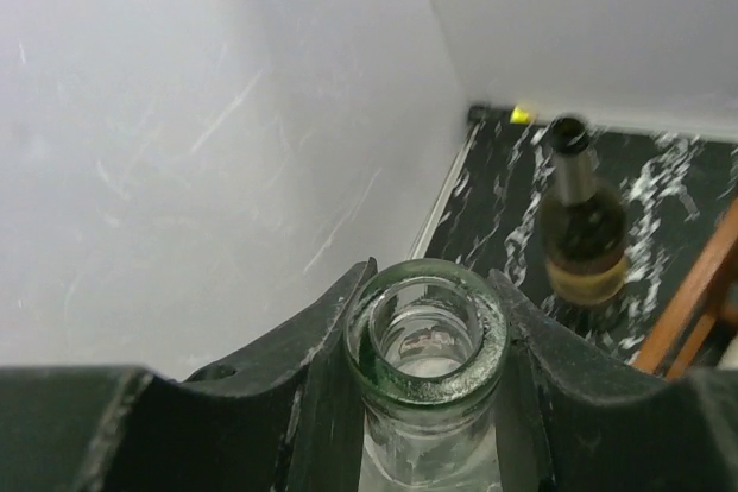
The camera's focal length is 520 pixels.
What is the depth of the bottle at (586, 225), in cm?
41.2
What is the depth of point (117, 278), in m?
0.36
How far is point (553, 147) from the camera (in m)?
0.34
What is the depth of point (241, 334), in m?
0.47
